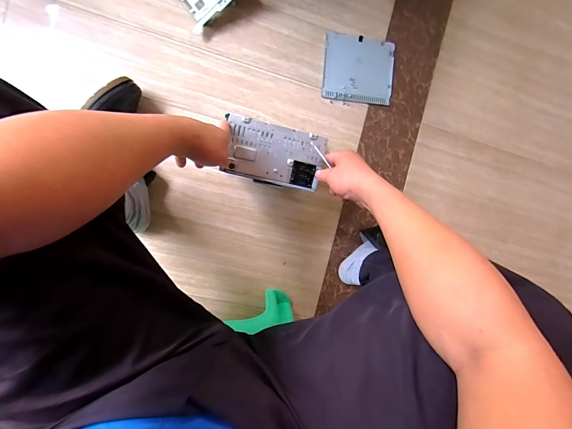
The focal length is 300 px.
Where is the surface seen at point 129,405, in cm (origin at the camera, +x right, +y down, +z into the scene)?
(-15.8, 19.2, 29.9)

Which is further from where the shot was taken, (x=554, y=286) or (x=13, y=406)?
(x=554, y=286)

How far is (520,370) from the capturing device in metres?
0.22

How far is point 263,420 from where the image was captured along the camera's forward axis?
1.077ft

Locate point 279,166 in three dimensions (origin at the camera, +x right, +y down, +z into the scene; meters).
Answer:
(-0.012, -0.086, 0.537)

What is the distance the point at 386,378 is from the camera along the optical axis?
33.4cm

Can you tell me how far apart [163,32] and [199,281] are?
22.80 inches

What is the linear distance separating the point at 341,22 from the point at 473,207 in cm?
60.8

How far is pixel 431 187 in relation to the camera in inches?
31.69

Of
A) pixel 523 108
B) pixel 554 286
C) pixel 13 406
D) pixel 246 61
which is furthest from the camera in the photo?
pixel 554 286

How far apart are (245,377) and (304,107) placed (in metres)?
0.60

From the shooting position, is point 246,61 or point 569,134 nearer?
point 246,61

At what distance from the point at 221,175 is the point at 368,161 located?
1.218 feet

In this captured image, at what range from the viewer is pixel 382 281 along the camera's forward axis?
45.5 cm

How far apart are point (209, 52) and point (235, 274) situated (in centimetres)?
52.8

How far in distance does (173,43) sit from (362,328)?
27.81 inches

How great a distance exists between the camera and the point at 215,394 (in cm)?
31.6

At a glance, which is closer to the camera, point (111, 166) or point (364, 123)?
point (111, 166)

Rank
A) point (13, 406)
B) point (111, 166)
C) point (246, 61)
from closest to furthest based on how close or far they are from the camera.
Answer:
1. point (111, 166)
2. point (13, 406)
3. point (246, 61)

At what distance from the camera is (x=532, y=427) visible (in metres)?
0.19

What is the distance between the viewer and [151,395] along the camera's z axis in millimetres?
303

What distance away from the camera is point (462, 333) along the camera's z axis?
0.853 ft

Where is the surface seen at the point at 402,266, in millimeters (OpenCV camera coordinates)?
(130, 58, 331)
